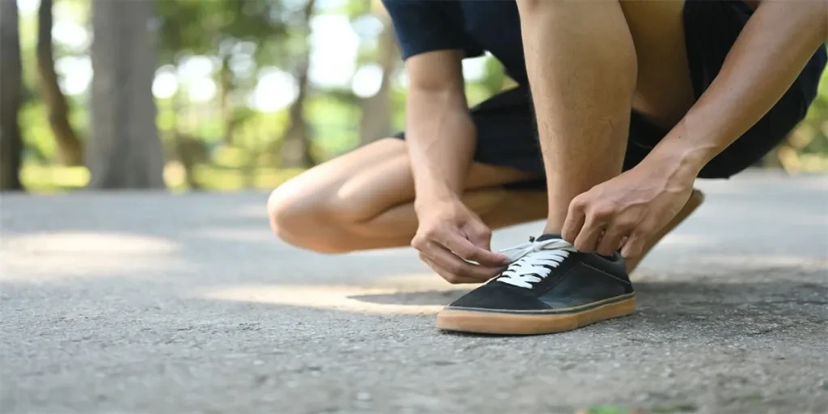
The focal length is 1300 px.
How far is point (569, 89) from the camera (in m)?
1.759
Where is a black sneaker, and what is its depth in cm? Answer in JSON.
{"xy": [545, 292], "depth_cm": 173.4}
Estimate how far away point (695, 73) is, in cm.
198.1
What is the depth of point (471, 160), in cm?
219.1
